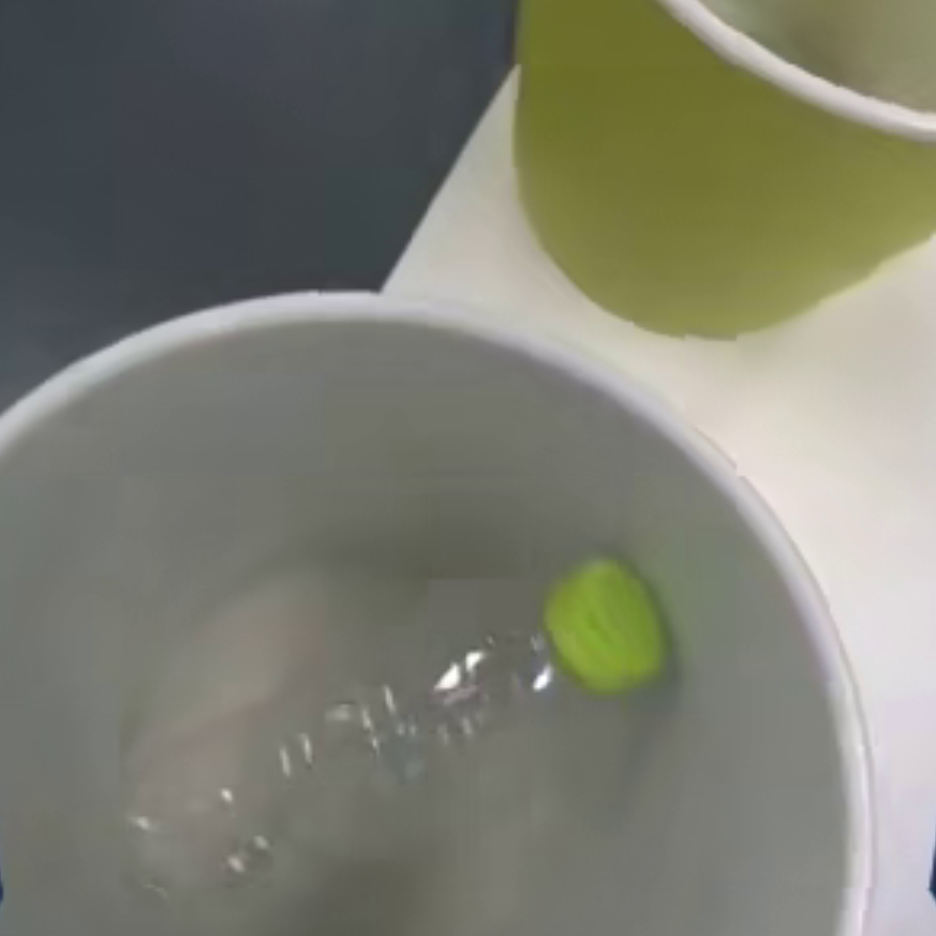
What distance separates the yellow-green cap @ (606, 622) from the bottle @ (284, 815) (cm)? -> roughly 19 cm
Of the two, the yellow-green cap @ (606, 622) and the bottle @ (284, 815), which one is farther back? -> The bottle lies farther out.
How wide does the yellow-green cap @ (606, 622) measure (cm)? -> It measures about 3 cm.
